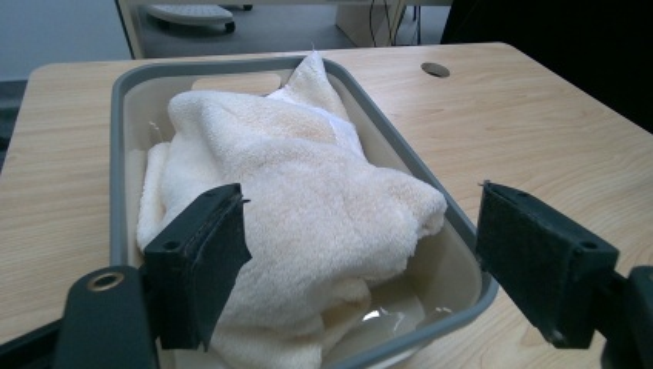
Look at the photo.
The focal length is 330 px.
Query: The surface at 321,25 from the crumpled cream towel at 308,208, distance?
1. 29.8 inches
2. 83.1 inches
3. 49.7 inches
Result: 2
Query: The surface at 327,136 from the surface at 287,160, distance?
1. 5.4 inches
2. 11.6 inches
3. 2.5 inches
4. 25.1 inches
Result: 3
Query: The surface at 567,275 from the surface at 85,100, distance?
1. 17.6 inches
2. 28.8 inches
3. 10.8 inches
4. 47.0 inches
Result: 1
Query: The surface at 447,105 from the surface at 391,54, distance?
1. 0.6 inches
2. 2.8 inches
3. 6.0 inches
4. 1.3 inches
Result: 3
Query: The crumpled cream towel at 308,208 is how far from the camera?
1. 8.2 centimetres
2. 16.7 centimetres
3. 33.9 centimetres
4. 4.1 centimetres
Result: 2
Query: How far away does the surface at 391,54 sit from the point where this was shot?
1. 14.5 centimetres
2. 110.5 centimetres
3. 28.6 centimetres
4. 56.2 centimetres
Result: 4
